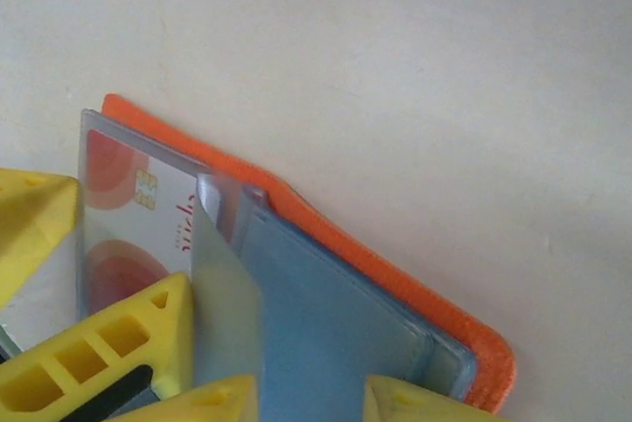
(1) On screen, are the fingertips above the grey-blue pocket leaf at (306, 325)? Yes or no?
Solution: No
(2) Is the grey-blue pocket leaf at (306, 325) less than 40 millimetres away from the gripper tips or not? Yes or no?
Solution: Yes
